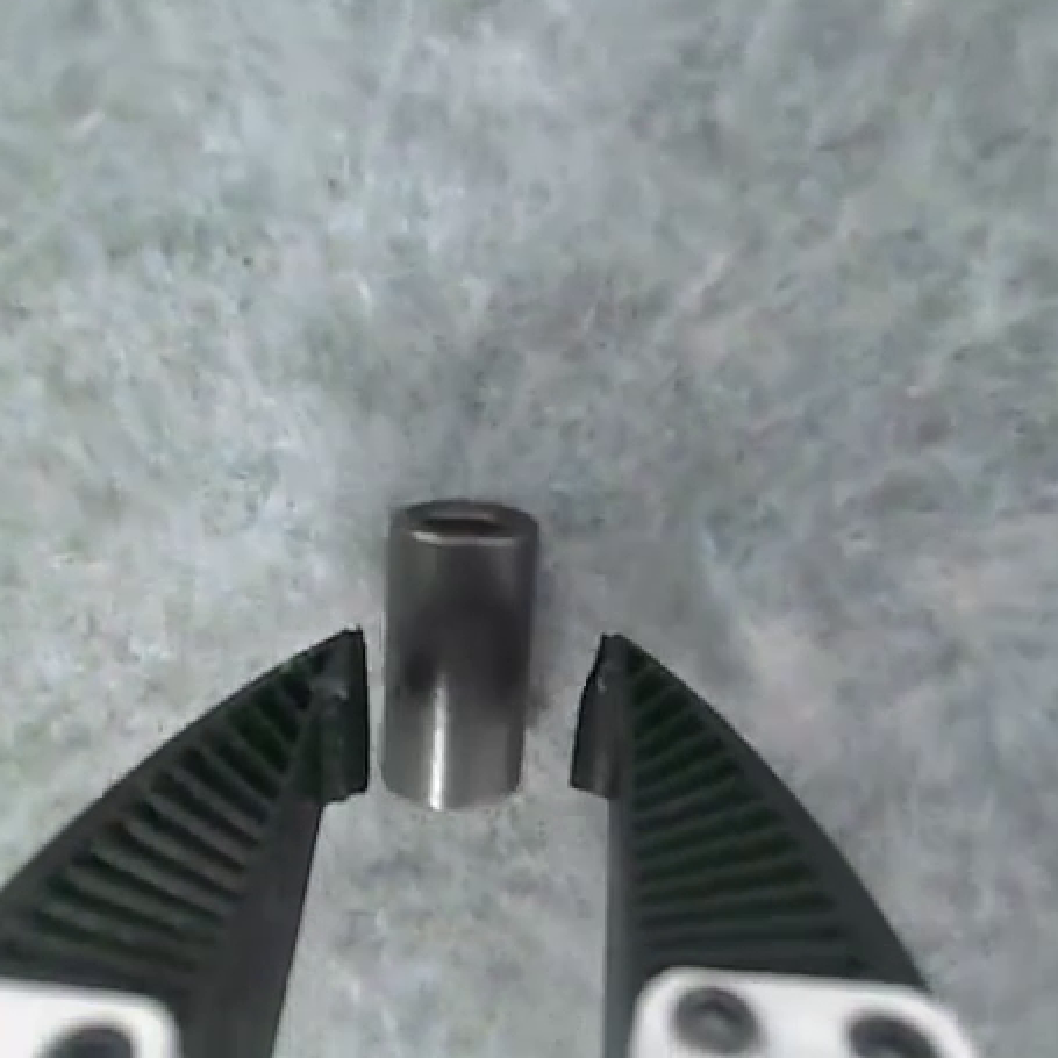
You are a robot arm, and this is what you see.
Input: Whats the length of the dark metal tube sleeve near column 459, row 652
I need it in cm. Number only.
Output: 3.6
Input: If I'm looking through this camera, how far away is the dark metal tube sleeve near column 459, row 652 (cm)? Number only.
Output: 11.9
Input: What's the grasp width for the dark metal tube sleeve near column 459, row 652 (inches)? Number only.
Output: 0.7
